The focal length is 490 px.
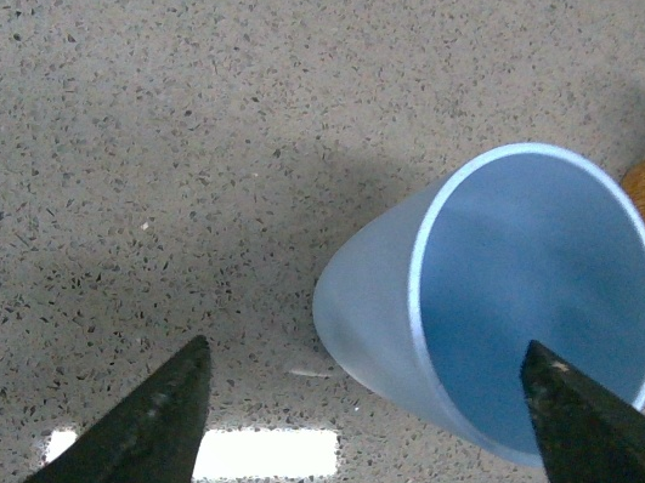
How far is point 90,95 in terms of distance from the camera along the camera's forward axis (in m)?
0.189

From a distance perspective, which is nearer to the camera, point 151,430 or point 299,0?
point 151,430

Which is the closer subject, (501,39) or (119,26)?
(119,26)

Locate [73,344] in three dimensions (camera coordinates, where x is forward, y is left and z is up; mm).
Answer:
(171, 90, -37)

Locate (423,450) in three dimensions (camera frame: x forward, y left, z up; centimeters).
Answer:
(21.0, -4.5, -9.3)

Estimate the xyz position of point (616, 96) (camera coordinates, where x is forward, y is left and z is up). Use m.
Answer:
(0.289, -0.172, 0.085)

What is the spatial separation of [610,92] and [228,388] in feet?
0.886

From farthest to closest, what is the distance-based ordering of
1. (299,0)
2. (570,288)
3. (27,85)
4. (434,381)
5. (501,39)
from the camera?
(501,39)
(299,0)
(27,85)
(570,288)
(434,381)

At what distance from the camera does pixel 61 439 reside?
0.542 ft

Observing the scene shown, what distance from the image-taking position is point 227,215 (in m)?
0.199

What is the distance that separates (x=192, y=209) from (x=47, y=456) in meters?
0.103

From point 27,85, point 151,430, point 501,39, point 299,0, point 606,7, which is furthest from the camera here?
point 606,7

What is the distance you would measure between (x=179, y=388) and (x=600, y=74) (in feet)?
0.997

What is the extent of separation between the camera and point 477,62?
257 millimetres

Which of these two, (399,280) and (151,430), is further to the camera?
(399,280)

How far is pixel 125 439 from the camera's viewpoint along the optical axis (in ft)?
0.225

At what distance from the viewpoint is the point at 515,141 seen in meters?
0.256

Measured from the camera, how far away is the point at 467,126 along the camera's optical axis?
0.247 metres

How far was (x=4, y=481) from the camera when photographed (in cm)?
15.8

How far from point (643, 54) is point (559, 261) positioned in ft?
0.769

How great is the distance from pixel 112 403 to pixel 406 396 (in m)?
0.114

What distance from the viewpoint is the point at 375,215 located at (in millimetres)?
221

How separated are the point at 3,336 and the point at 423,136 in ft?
0.638
